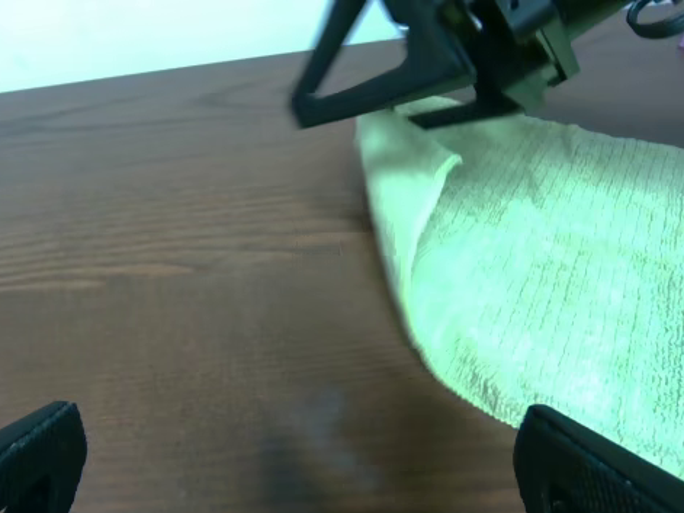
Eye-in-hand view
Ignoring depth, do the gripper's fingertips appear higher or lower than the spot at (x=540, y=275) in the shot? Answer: Lower
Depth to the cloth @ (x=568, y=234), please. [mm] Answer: 315 mm
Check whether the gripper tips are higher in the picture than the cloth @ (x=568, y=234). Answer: No
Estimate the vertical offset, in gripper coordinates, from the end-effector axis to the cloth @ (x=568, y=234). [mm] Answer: Down: 50 mm
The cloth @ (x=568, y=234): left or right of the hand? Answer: Right
